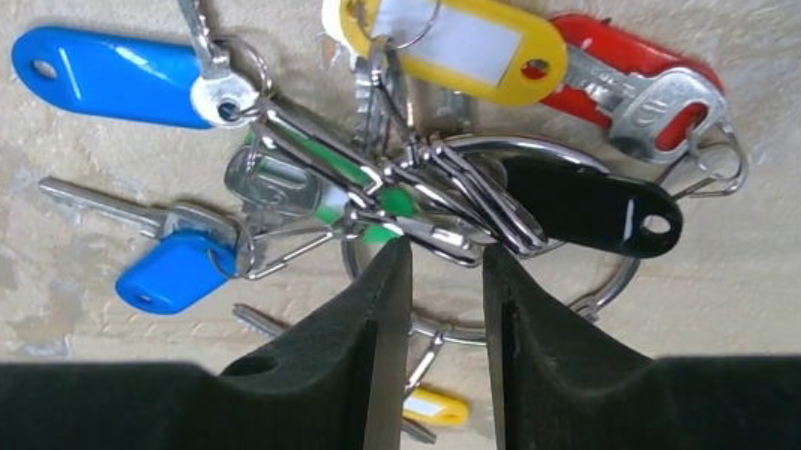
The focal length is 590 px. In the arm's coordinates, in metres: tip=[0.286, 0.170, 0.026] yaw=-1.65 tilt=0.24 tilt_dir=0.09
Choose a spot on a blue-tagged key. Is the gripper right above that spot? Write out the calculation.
Blue-tagged key: pixel (177, 273)
Spot straight below the gripper: (443, 240)
Error right in the picture ≈ -0.080 m
Error up in the picture ≈ -0.020 m
Picture right, in the arm's axes = (cos(yaw), sin(yaw)) = (cos(-1.65), sin(-1.65)) = (-0.079, -0.997)
Picture up, in the arm's axes = (-sin(yaw), cos(yaw)) = (0.997, -0.079)
Move = error right · picture right + error up · picture up = -0.080 · (-0.079, -0.997) + (-0.020) · (0.997, -0.079) = (-0.014, 0.081) m
Goal = tip + move = (0.286, 0.170) + (-0.014, 0.081) = (0.272, 0.251) m
Distance to move = √((-0.014)² + 0.081²) = 0.082 m
Lined up (within 0.02 m)? 0.082 ≥ 0.02, so no
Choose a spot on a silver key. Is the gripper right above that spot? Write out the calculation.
Silver key: pixel (221, 93)
Spot straight below the gripper: (443, 240)
Error right in the picture ≈ -0.051 m
Error up in the picture ≈ 0.040 m
Picture right, in the arm's axes = (cos(yaw), sin(yaw)) = (cos(-1.65), sin(-1.65)) = (-0.079, -0.997)
Picture up, in the arm's axes = (-sin(yaw), cos(yaw)) = (0.997, -0.079)
Move = error right · picture right + error up · picture up = -0.051 · (-0.079, -0.997) + 0.040 · (0.997, -0.079) = (0.044, 0.048) m
Goal = tip + move = (0.286, 0.170) + (0.044, 0.048) = (0.330, 0.218) m
Distance to move = √(0.044² + 0.048²) = 0.065 m
Lined up (within 0.02 m)? 0.065 ≥ 0.02, so no
